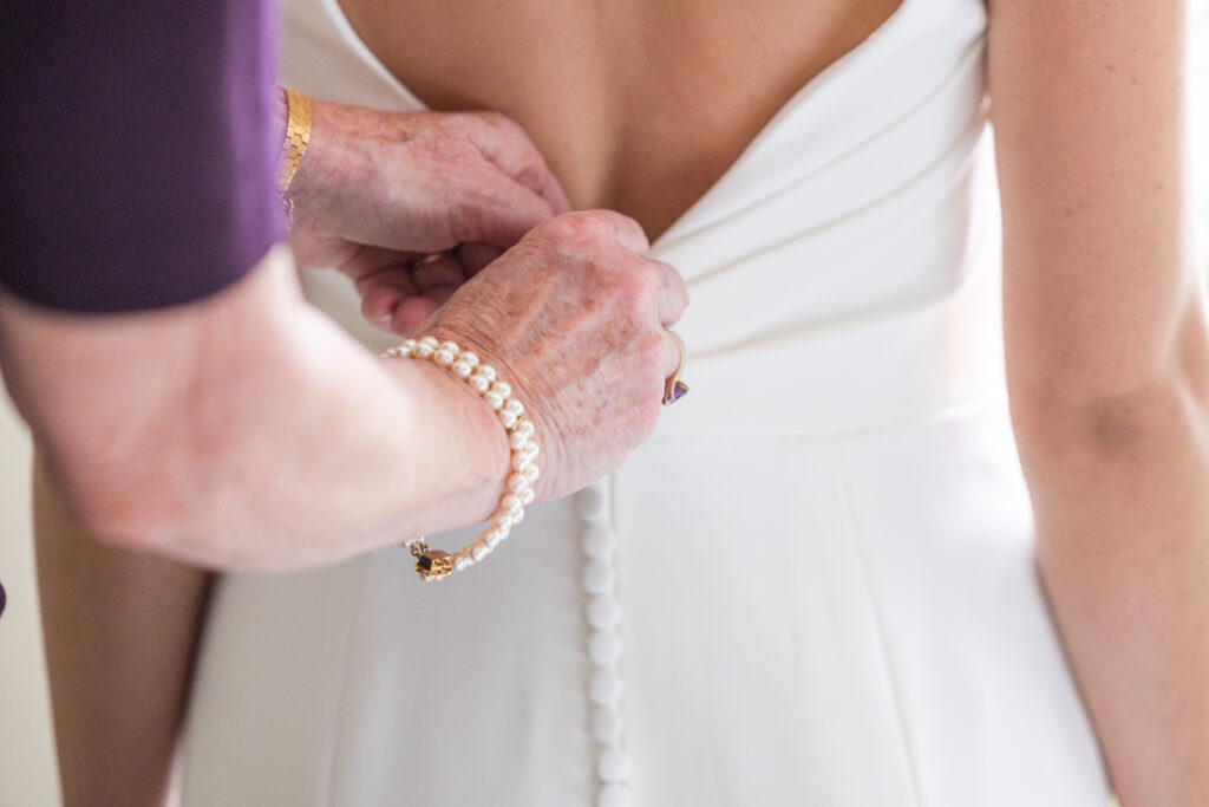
Between the spot at [110, 459] and the pearl bracelet at [515, 441], which is at greater depth? Answer in a sentence.
Answer: The more distant is the pearl bracelet at [515, 441].
distance from camera to the purple gemstone ring at [674, 379]? Tell me briefly.
Answer: About 546 mm from the camera.
What distance is the spot at [803, 687] from the camera at? Answer in a sentence.
Answer: It's about 573 mm away.
I want to know how far the spot at [350, 441] is from the camera. Tell me briefly.
Answer: Roughly 415 mm.
Range to the spot at [559, 394]? Tell me briefly.
Answer: 498 mm or so.
